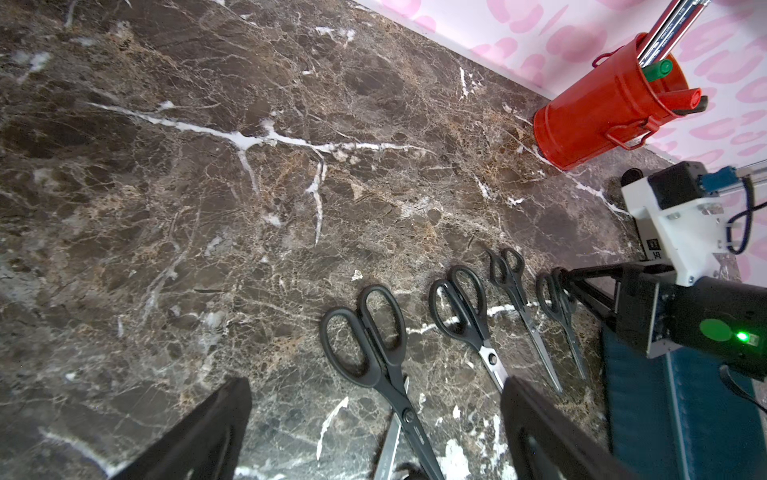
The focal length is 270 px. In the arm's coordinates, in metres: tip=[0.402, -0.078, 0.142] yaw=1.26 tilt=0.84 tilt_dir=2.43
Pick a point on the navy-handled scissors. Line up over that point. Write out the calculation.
Navy-handled scissors: at (472, 334)
Spot straight below the gripper: (309, 356)
Gap right in the picture ≈ 0.151 m
Gap up in the picture ≈ 0.013 m
Picture right, in the arm's axes = (cos(yaw), sin(yaw)) = (cos(1.26), sin(1.26)) = (0.306, 0.952)
Picture up, in the arm's axes = (-sin(yaw), cos(yaw)) = (-0.952, 0.306)
Move = gap right * picture right + gap up * picture up = 0.151 * (0.306, 0.952) + 0.013 * (-0.952, 0.306) = (0.034, 0.148) m
New position = tip + move = (0.402, -0.078) + (0.034, 0.148) = (0.436, 0.070) m
Length of the move = sqrt(0.034^2 + 0.148^2) = 0.152 m
Lined up before the move (within 0.02 m)? 0.152 >= 0.02, so no
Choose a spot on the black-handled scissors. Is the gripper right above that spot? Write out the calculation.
Black-handled scissors: at (560, 311)
Spot straight below the gripper: (309, 356)
Gap right in the picture ≈ 0.279 m
Gap up in the picture ≈ 0.034 m
Picture right, in the arm's axes = (cos(yaw), sin(yaw)) = (cos(1.26), sin(1.26)) = (0.306, 0.952)
Picture up, in the arm's axes = (-sin(yaw), cos(yaw)) = (-0.952, 0.306)
Move = gap right * picture right + gap up * picture up = 0.279 * (0.306, 0.952) + 0.034 * (-0.952, 0.306) = (0.053, 0.276) m
New position = tip + move = (0.402, -0.078) + (0.053, 0.276) = (0.455, 0.198) m
Length of the move = sqrt(0.053^2 + 0.276^2) = 0.281 m
Lined up (within 0.02 m)? 0.281 >= 0.02, so no
